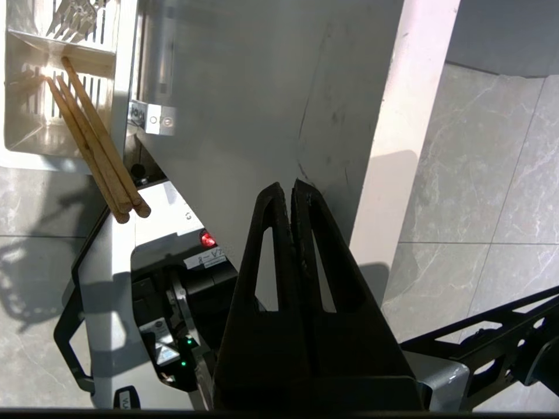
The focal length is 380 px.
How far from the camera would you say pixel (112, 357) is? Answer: Around 723 millimetres.
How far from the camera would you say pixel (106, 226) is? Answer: Around 661 millimetres.
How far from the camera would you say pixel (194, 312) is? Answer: Around 756 millimetres.
